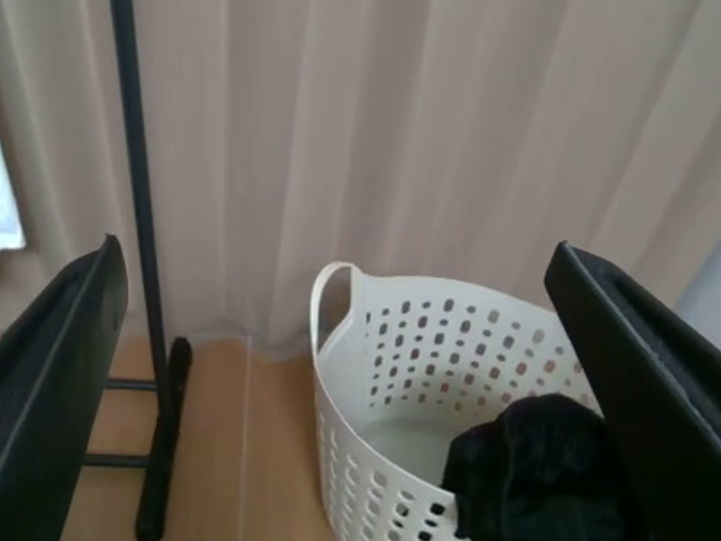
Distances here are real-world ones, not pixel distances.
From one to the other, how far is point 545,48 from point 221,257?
2.046ft

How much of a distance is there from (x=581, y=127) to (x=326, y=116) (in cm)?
39.7

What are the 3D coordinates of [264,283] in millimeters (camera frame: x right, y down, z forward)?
(-176, 24, 1059)

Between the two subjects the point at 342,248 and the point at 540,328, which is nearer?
the point at 540,328

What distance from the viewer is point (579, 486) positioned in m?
0.628

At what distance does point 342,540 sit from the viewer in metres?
0.817

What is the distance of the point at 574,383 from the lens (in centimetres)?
85.9

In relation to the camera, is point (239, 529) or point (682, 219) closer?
point (239, 529)

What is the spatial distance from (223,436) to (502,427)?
54.4 cm

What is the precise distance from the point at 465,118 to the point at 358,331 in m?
0.364

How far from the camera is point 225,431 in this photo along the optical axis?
99.9 cm

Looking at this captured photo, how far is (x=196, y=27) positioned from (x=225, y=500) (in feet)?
2.331

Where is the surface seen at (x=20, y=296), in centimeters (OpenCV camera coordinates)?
(-62.7, 4.7, 101.1)

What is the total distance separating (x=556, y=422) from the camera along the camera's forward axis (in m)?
0.660

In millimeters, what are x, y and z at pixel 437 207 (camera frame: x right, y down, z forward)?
(128, -106, 1011)

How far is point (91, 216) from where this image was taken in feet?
3.113

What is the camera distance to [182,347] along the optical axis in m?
1.099

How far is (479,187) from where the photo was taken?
3.279ft

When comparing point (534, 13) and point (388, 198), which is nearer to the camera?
point (534, 13)

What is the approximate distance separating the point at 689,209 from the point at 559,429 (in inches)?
23.89

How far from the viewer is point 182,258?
3.298 feet
